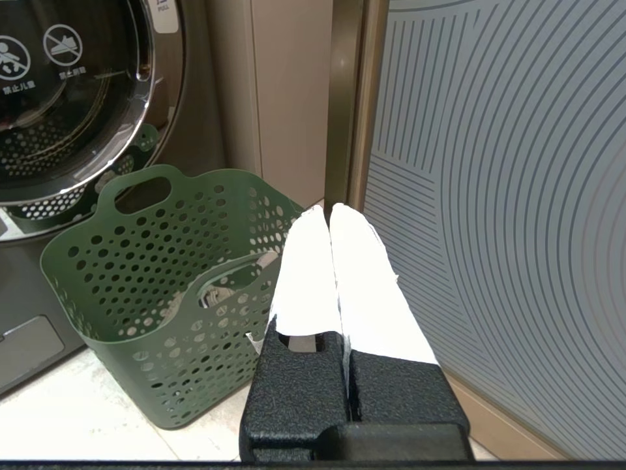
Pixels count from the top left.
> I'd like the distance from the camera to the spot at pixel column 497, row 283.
About 54.5 cm.
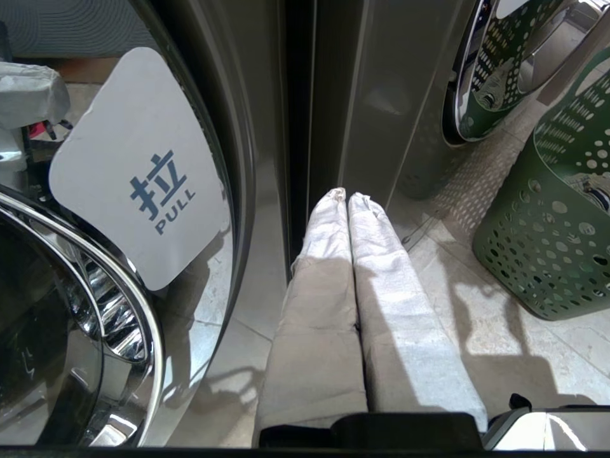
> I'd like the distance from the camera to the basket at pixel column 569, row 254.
About 55.8 cm.
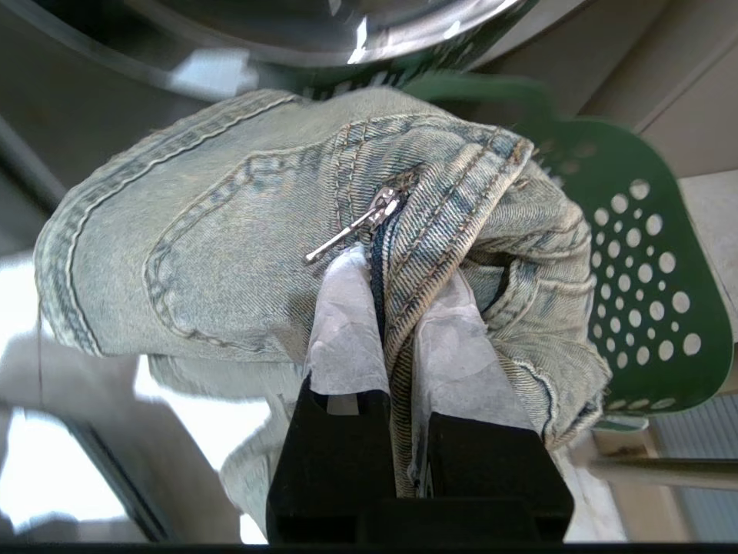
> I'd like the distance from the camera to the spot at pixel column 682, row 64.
About 53.4 cm.
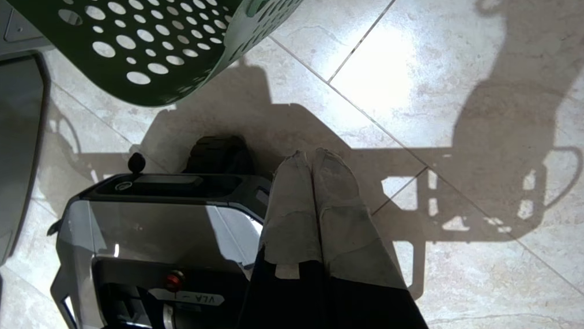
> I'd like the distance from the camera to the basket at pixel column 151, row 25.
About 39.3 cm.
